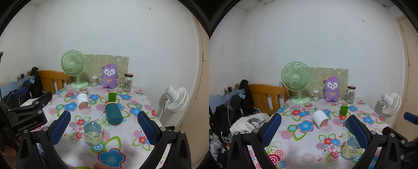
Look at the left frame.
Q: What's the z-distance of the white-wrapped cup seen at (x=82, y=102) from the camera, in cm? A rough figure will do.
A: 39 cm
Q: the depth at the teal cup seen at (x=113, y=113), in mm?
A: 326 mm
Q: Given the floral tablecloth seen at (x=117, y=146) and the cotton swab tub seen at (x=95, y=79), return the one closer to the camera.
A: the floral tablecloth
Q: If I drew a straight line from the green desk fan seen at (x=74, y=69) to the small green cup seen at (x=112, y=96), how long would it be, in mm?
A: 364 mm
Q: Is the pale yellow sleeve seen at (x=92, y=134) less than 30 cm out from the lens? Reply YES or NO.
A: YES
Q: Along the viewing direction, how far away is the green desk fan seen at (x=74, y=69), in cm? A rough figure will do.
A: 59 cm
